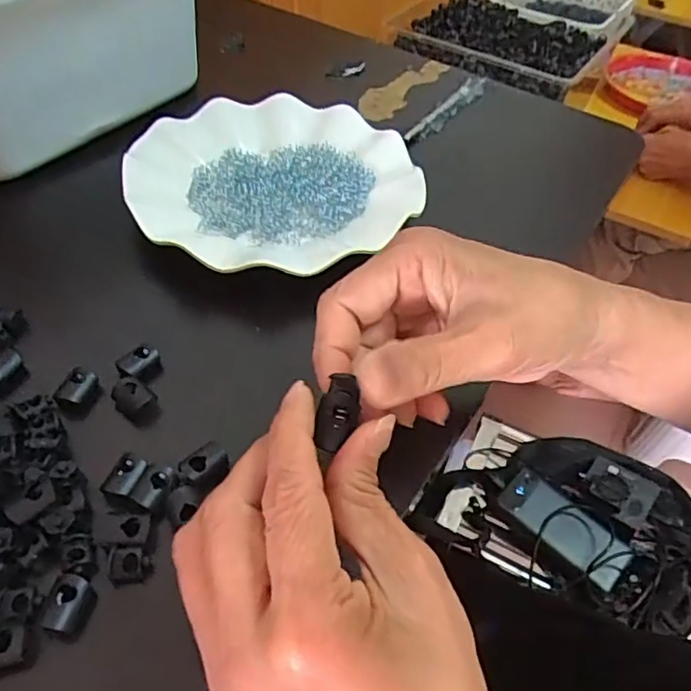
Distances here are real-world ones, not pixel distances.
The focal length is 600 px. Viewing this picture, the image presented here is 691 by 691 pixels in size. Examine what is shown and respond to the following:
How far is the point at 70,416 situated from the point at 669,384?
296 mm

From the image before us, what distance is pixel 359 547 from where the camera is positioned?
0.194 m

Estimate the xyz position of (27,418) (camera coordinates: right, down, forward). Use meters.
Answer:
(-0.145, 0.034, 0.276)

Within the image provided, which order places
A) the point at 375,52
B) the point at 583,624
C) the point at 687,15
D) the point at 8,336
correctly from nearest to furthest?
1. the point at 8,336
2. the point at 583,624
3. the point at 375,52
4. the point at 687,15

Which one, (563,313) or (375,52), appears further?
(375,52)

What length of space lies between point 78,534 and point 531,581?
57.3cm

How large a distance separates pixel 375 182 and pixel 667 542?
1.817ft

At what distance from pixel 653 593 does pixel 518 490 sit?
0.168 metres

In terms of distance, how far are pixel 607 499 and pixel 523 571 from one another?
12.7cm

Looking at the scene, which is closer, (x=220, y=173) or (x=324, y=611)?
(x=324, y=611)

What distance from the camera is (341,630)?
0.155 metres

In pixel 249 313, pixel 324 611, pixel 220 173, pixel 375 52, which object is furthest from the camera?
pixel 375 52

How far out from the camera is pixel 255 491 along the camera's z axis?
192mm

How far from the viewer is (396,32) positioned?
835 mm

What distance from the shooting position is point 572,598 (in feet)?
2.161

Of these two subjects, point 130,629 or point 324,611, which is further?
point 130,629

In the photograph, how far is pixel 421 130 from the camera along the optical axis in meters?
0.469

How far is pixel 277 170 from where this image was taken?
15.94 inches

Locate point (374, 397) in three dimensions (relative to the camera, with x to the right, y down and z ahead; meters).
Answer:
(0.010, 0.018, 0.206)

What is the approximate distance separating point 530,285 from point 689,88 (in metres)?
1.071

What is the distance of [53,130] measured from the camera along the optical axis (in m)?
0.412

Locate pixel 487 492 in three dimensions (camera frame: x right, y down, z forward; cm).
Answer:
(17.1, 17.7, 72.5)

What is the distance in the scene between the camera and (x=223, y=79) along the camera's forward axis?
1.831ft
